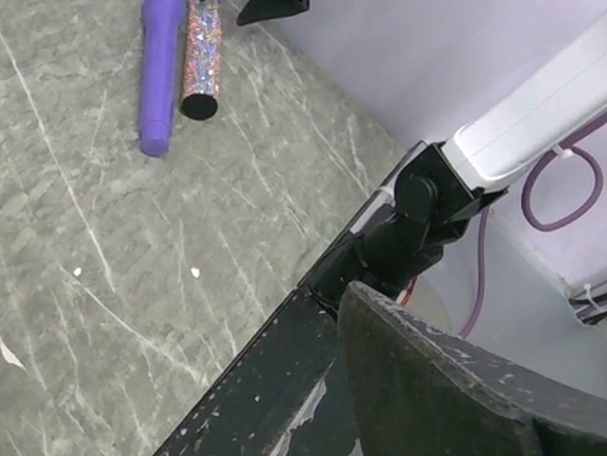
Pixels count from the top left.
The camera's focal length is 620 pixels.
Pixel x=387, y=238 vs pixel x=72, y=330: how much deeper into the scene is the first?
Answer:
193 millimeters
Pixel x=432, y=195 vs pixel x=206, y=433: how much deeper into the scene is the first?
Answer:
123 millimeters
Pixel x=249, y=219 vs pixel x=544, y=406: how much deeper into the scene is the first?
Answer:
517 millimeters
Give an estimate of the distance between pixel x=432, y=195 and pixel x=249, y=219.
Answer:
167 millimeters
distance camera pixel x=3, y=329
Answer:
390 millimeters
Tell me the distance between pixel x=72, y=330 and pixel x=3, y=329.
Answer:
49 millimeters
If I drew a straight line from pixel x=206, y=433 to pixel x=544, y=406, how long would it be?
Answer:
394 millimeters
